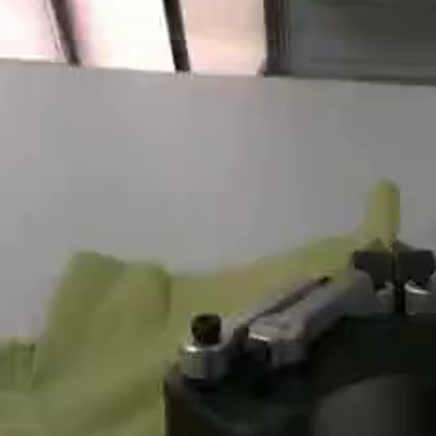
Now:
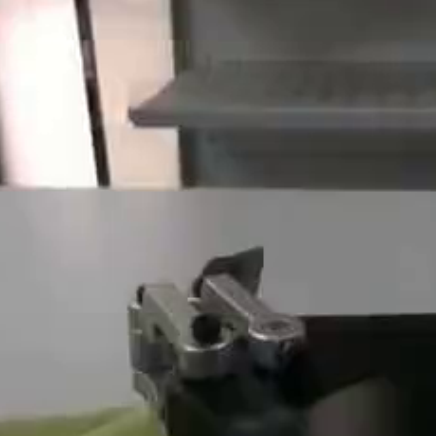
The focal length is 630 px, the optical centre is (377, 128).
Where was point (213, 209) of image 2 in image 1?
[357, 124]
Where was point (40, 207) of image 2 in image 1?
[73, 106]
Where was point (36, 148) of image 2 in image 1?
out of view
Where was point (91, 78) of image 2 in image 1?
out of view
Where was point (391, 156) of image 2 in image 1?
out of view
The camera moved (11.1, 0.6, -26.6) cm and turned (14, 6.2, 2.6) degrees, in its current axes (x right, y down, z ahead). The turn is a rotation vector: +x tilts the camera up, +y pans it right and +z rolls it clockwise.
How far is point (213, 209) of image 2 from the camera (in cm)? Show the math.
Match in image 1: (357, 124)
Lens distortion: small
Without the rotation = (357, 124) rotated by (-14, -6.2, -2.6) degrees = (290, 284)
Parallax in x = 290 - 213 = 77 px
Pixels from centre = 290 - 377 = -87 px
Depth = (focal length × move right - pixels from centre × move ahead) / parallax = (630 × 11.1 - (-87) × (-26.6)) / 77 = (6993 - 2314.2) / 77 = 4678.8 / 77 = 60.8 cm
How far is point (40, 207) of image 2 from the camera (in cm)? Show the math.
Match in image 1: (73, 106)
Lens distortion: small
Without the rotation = (73, 106) rotated by (-14, -6.2, -2.6) degrees = (-23, 282)
Parallax in y = 282 - 207 = 75 px
Pixels from centre = 282 - 128 = 154 px
Depth = (focal length × move down - pixels from centre × move ahead) / parallax = (630 × 0.6 - 154 × (-26.6)) / 75 = (378 - (-4096.4)) / 75 = 4474.4 / 75 = 59.7 cm
